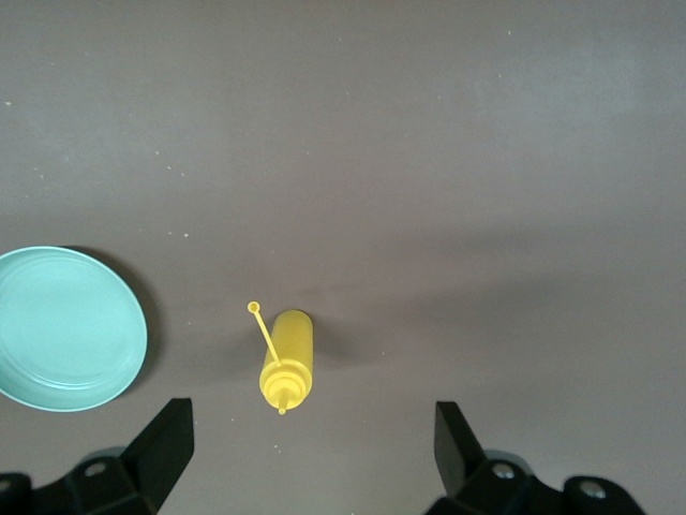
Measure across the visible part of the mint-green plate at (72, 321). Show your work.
Real size ≈ 19.2 cm
Edges: (73, 251), (73, 410)
Size in the image = 410 - 251 = 159 px
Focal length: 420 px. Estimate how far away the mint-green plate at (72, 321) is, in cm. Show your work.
Distance = focal length × real size / size in the image = 420 × 19.2 / 159 = 50.7 cm
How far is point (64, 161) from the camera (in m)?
0.45
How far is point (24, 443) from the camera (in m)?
0.52
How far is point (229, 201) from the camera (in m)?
0.47
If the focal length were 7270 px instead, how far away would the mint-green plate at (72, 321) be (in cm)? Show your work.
Distance = focal length × real size / size in the image = 7270 × 19.2 / 159 = 877.9 cm
